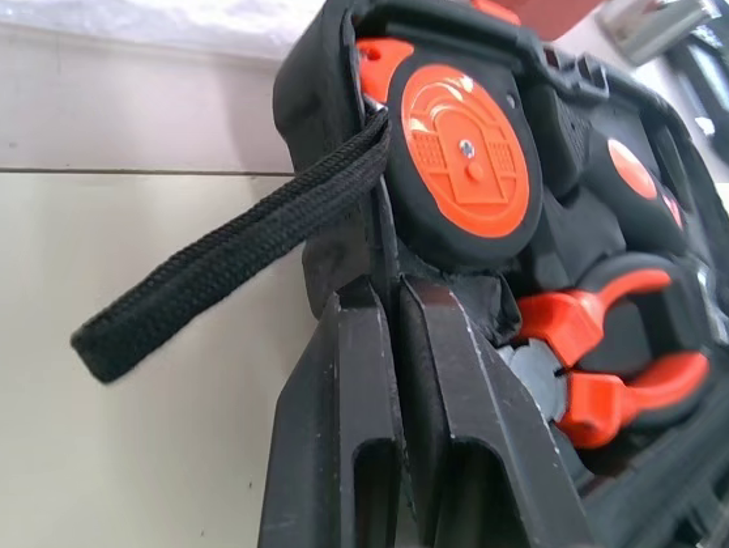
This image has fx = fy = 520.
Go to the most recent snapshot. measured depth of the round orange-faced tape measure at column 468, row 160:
13 cm
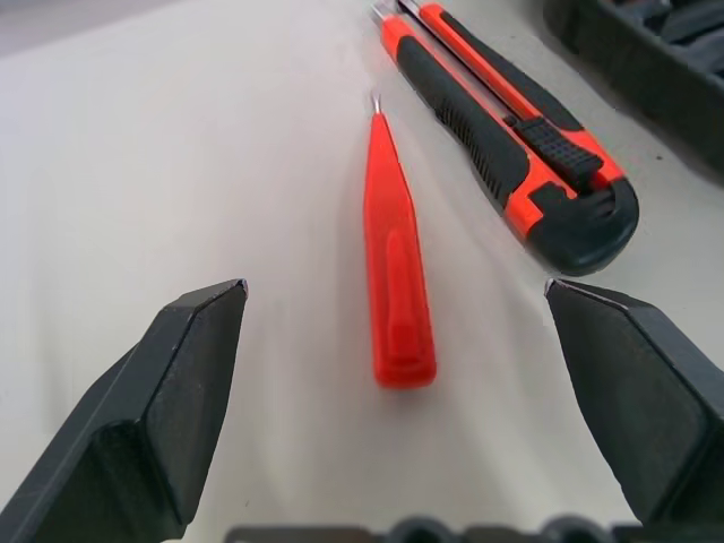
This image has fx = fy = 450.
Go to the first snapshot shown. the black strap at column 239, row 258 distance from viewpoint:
7 cm
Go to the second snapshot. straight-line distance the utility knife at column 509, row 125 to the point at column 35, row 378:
16 cm
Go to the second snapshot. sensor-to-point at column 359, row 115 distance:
17 cm
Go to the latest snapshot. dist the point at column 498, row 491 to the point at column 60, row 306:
14 cm
